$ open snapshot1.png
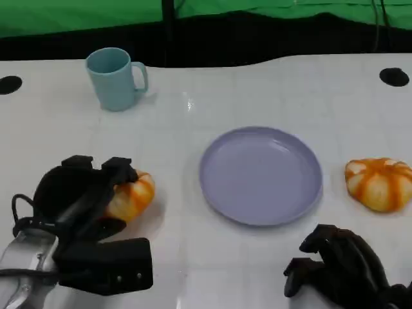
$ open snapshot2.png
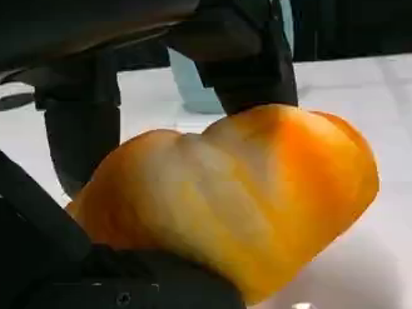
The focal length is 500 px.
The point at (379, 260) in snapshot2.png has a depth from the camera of 20.7 centimeters.
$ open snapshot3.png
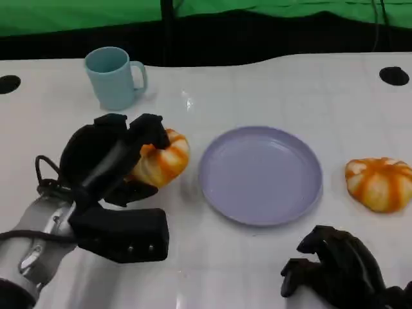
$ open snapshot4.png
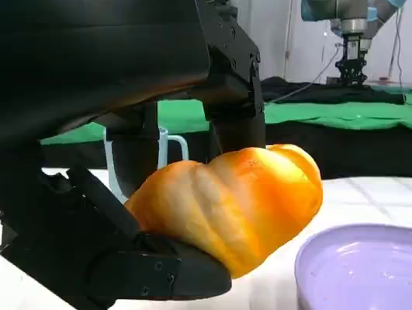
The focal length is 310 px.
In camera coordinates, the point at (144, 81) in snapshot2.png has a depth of 53.3 centimeters.
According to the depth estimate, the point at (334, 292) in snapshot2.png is 19.4 centimeters from the camera.
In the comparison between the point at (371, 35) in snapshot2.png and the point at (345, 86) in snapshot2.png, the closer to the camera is the point at (345, 86) in snapshot2.png.
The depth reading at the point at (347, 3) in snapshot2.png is 52.3 centimeters.
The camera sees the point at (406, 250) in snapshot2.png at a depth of 21.0 centimeters.
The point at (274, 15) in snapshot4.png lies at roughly 176.8 centimeters from the camera.
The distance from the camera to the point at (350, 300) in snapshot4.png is 22.6 centimeters.
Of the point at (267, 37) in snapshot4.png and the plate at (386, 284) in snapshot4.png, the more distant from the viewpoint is the point at (267, 37) in snapshot4.png.
